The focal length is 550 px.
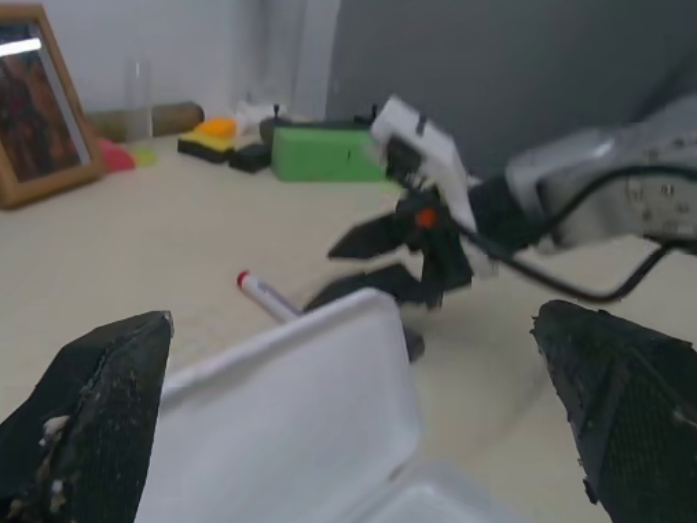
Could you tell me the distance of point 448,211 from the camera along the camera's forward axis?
1.024 ft

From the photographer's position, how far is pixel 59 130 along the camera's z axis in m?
0.529

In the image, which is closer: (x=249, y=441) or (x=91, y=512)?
(x=91, y=512)

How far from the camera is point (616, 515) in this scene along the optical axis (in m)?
0.078

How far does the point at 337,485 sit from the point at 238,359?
8.7 cm

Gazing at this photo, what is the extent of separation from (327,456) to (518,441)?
0.422 feet

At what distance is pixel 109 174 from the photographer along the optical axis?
1.942 ft

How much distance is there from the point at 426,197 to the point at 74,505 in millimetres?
276

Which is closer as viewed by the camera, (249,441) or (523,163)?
(249,441)

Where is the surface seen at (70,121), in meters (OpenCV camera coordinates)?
(-0.287, -0.145, 0.542)

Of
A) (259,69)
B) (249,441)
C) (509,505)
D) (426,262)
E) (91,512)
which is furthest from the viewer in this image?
(259,69)

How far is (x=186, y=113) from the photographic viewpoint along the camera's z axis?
746 millimetres

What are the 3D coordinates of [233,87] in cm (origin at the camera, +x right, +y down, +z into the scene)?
(-17.7, -26.7, 82.6)

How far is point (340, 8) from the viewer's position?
36.63 inches

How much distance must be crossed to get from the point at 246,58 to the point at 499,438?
0.705 m

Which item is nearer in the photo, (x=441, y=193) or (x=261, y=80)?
(x=441, y=193)

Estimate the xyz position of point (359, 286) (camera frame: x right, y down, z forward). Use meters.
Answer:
(0.007, 0.016, 0.338)

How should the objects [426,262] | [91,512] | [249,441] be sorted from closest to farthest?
[91,512]
[249,441]
[426,262]

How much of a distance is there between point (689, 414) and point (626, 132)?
0.864 ft

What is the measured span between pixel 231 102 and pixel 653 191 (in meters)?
0.682

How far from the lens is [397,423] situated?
26.7 cm

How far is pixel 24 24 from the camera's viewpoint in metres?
0.503

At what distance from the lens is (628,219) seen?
0.287 m
